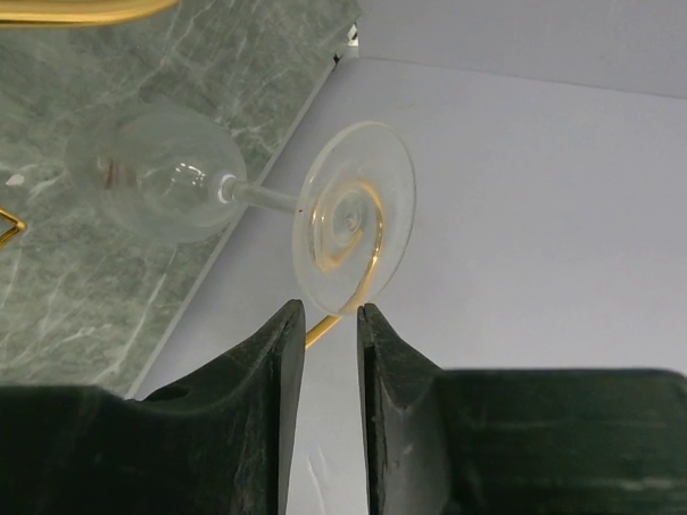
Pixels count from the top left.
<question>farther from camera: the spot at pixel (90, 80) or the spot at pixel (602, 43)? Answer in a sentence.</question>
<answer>Ranking the spot at pixel (90, 80) and the spot at pixel (602, 43) by depth, the farther comes out as the spot at pixel (602, 43).</answer>
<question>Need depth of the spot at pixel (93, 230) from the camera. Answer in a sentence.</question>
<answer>Along the camera's viewing axis, the spot at pixel (93, 230) is 358 mm out.</answer>
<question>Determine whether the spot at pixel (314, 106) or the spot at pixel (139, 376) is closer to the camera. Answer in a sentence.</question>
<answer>Checking the spot at pixel (314, 106) against the spot at pixel (139, 376), the one with less depth is the spot at pixel (139, 376).</answer>
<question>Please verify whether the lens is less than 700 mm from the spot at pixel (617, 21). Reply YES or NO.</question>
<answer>YES</answer>
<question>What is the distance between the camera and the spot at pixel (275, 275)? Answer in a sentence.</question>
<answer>The spot at pixel (275, 275) lies at roughly 491 mm from the camera.</answer>
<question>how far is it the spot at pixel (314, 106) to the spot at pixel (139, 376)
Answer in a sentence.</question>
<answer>From the spot at pixel (314, 106) to the spot at pixel (139, 376) it is 379 mm.</answer>
